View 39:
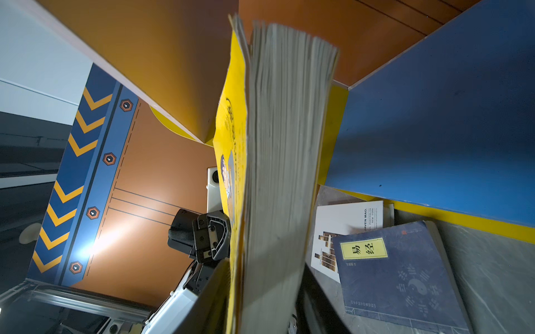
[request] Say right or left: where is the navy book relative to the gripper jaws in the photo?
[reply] Right
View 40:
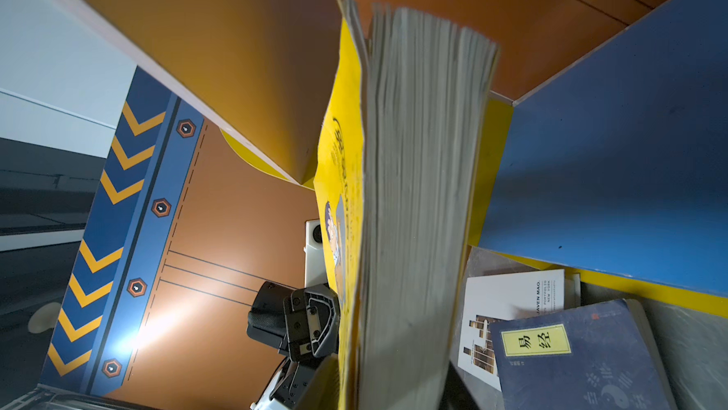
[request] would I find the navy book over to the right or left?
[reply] Right
